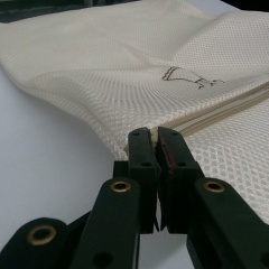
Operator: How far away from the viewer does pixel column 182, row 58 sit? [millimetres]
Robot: 363 millimetres
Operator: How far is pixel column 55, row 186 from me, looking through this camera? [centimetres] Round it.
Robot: 21 centimetres
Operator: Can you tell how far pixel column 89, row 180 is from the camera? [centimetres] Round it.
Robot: 22 centimetres
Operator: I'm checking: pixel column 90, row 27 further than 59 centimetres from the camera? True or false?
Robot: false
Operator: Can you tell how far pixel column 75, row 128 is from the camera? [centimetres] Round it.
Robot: 26 centimetres
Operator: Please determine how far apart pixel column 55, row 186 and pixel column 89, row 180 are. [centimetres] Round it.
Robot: 3 centimetres
